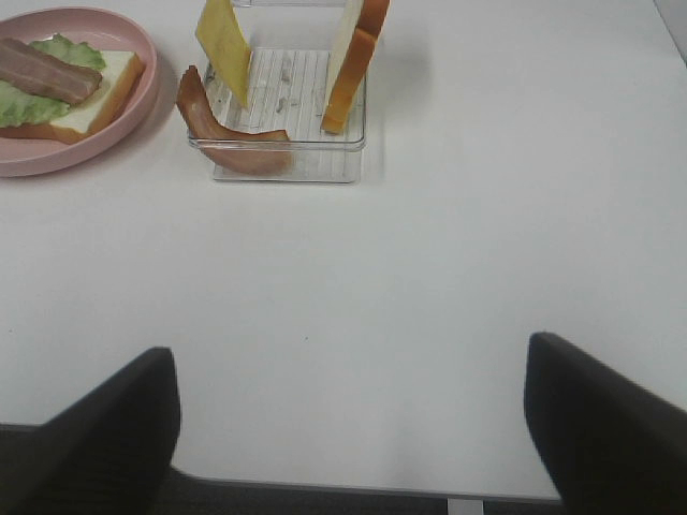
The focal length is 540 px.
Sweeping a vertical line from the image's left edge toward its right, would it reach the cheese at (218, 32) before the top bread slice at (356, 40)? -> yes
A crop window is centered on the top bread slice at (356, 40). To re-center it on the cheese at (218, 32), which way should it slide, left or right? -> left
